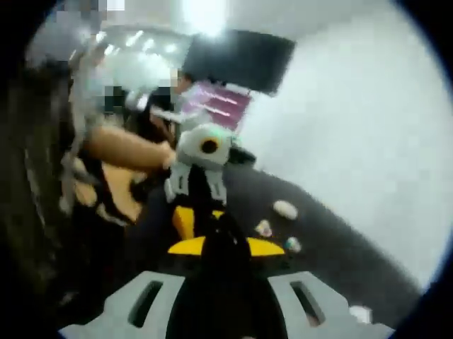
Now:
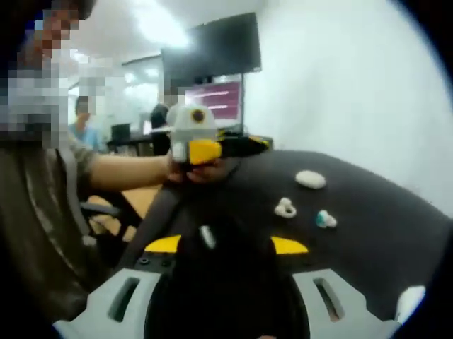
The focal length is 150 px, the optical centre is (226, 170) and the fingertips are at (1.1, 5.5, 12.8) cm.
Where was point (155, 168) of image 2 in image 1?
[148, 155]
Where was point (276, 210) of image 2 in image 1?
[256, 228]
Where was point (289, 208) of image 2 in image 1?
[266, 230]
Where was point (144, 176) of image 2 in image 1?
[138, 161]
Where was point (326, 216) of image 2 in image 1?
[293, 243]
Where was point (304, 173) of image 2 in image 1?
[280, 203]
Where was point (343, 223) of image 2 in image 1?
[306, 251]
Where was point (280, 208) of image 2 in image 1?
[259, 228]
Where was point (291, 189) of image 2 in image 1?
[269, 214]
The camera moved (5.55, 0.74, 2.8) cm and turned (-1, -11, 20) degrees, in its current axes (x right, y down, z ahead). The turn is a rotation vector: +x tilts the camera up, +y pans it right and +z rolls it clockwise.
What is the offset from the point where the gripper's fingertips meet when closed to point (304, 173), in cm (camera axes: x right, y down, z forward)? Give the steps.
Match in image 1: (280, 203)
Lens distortion: too large to triangulate
Depth ~ 27.7 cm
Right of the camera ~ 15.7 cm
Down from the camera ~ 0.6 cm
Offset = (right, down, depth) - fingertips = (15.7, 0.6, 27.7) - (1.1, 5.5, 12.8) = (14.6, -4.9, 14.9) cm
Between the fingers? no
